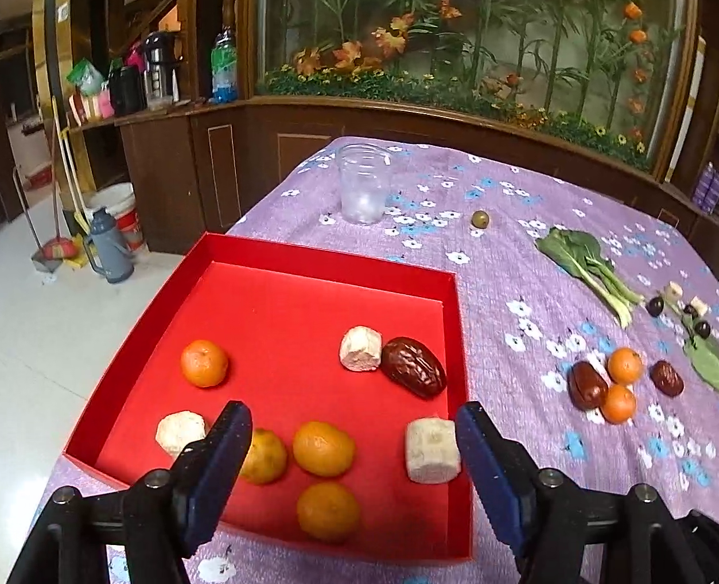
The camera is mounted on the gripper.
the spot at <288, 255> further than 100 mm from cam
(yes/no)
Yes.
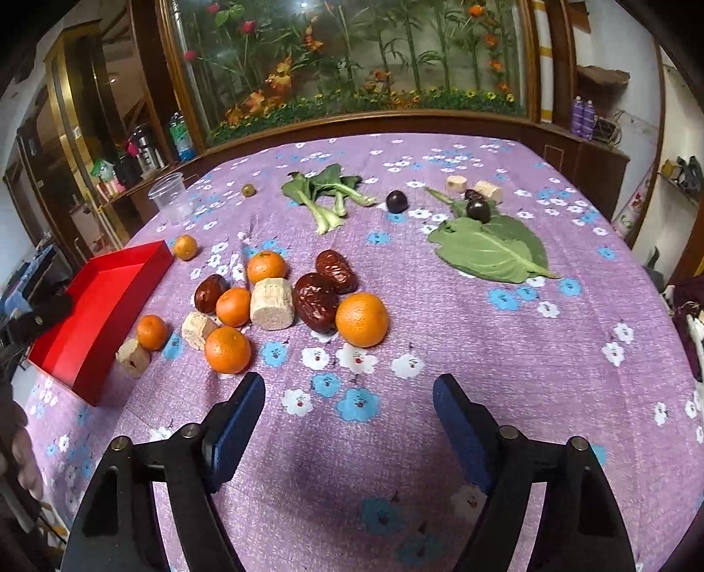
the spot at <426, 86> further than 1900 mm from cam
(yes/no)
No.
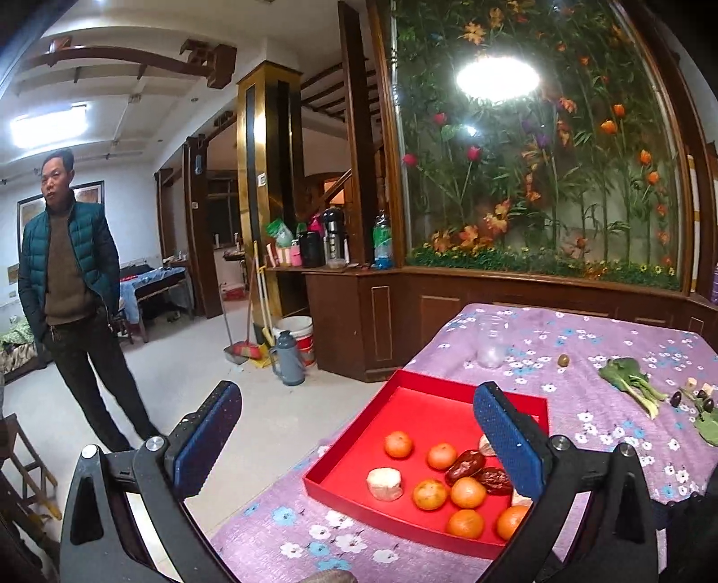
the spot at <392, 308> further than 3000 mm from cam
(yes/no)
No.
